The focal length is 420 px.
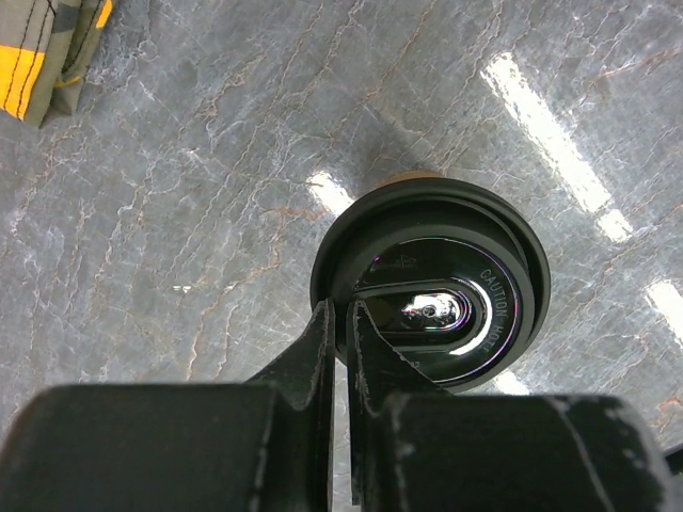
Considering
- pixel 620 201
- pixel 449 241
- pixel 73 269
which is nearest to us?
pixel 449 241

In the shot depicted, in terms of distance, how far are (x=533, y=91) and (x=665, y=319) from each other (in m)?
0.169

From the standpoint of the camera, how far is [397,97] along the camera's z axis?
22.4cm

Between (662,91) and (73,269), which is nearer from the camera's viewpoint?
(662,91)

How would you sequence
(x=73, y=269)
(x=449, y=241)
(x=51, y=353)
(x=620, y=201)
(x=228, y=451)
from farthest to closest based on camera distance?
(x=51, y=353) > (x=73, y=269) > (x=620, y=201) > (x=449, y=241) > (x=228, y=451)

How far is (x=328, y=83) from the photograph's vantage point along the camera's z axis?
0.224 metres

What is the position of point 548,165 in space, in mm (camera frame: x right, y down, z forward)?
(111, -51, 231)

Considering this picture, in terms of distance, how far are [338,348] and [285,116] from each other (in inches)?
5.48

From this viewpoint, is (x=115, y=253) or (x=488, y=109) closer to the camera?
(x=488, y=109)

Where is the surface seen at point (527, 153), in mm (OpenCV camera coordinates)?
(99, -58, 229)

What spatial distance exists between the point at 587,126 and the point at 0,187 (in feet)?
1.163

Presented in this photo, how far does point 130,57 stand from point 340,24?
117 mm

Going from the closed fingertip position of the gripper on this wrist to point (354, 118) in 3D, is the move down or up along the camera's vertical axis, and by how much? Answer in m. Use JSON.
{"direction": "up", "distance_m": 0.095}

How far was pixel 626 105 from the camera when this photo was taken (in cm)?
21.5

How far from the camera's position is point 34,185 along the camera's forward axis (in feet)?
0.863

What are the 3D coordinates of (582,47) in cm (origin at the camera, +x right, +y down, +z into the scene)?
(11.7, -10.5, 20.7)

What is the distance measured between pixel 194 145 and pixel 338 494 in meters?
0.298

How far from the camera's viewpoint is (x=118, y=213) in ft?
0.872

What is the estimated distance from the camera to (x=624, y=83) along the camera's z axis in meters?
0.211

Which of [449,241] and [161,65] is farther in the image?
[161,65]

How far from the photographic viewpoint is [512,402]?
3.3 cm

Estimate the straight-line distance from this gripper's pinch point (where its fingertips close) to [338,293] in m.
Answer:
0.007

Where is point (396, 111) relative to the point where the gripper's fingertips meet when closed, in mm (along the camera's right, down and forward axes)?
(28, -98, 78)

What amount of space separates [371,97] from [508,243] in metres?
0.125

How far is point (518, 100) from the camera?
0.719 ft

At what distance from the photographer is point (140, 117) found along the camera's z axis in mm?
240

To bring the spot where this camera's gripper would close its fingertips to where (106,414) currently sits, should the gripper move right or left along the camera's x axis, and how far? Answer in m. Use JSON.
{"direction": "left", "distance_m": 0.017}
